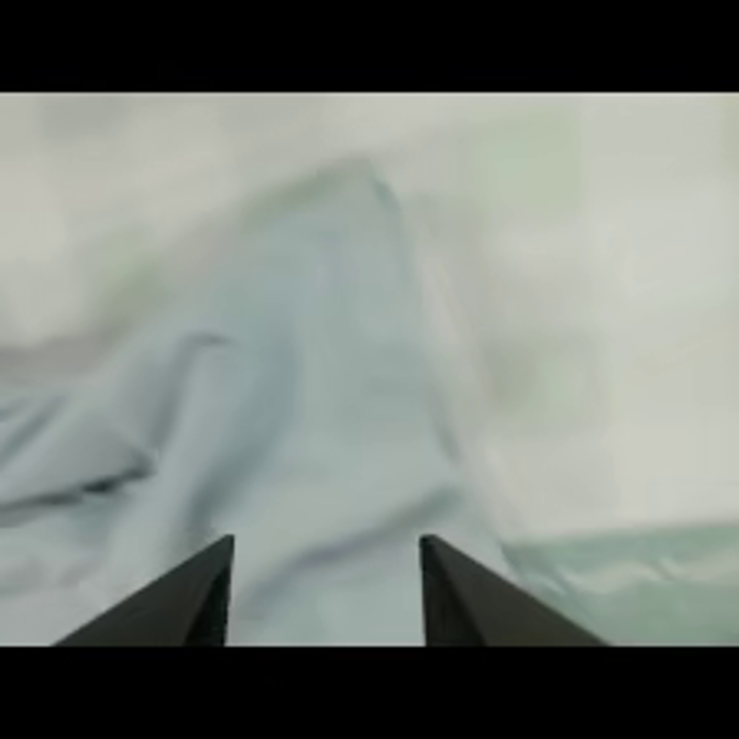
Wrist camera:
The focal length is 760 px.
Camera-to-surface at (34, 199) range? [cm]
32.3
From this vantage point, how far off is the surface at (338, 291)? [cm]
29.3
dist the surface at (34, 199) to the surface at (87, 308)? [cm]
5.0
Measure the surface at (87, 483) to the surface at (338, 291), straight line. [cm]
15.3
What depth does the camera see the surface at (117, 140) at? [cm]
30.5
